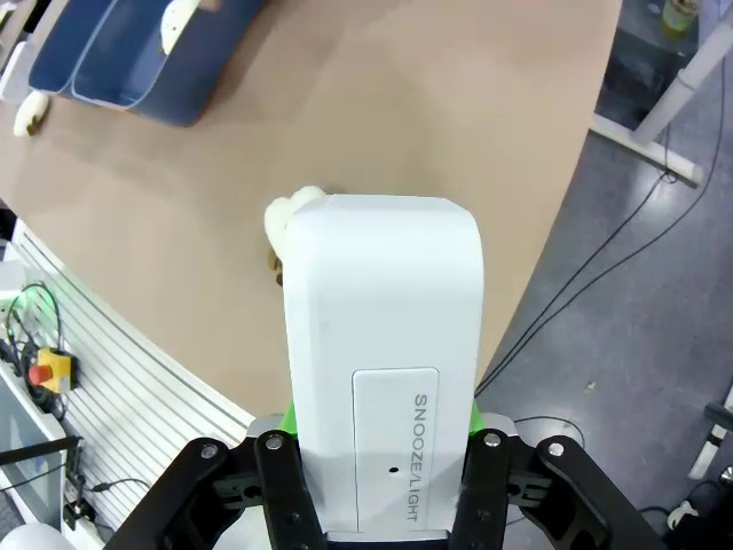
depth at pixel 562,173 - 32.7 cm
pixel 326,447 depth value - 9.8 cm
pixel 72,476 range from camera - 64.9 cm
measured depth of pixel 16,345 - 75.4 cm
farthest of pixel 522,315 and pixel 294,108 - pixel 522,315
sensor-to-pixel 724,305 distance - 93.5 cm
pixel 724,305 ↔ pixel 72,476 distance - 177.2 cm
